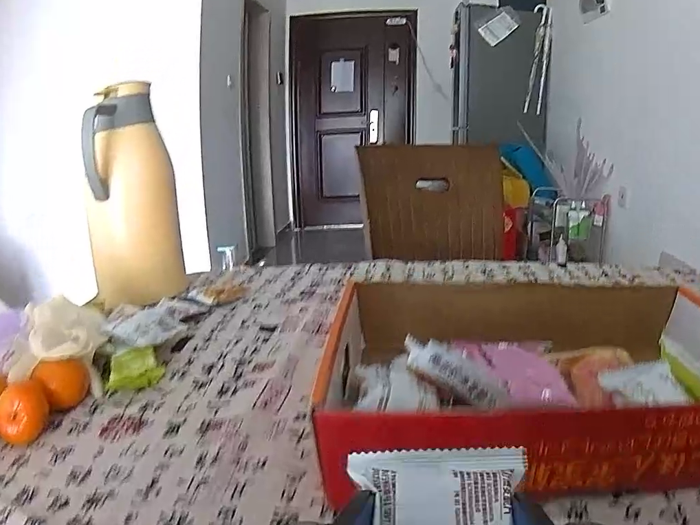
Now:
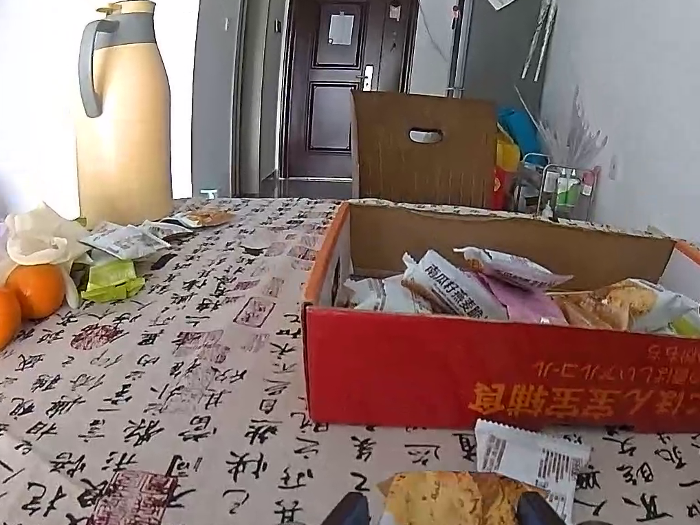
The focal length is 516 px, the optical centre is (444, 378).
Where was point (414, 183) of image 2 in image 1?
[424, 235]
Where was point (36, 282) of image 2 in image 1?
[60, 375]
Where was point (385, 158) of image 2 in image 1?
[394, 215]
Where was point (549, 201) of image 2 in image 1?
[562, 235]
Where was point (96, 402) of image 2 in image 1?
[128, 495]
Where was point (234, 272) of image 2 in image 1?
[250, 353]
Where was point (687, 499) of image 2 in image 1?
out of view
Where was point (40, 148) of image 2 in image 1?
[55, 213]
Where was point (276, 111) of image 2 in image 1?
[285, 163]
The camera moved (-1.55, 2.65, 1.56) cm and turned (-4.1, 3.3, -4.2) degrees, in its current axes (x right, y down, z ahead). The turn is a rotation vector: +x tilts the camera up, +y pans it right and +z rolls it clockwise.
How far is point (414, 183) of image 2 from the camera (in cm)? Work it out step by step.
Match in image 1: (424, 235)
Lens distortion: too large to triangulate
Estimated depth ≈ 122.5 cm
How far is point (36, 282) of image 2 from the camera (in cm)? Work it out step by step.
Match in image 1: (60, 375)
Lens distortion: too large to triangulate
Estimated depth ≈ 31.6 cm
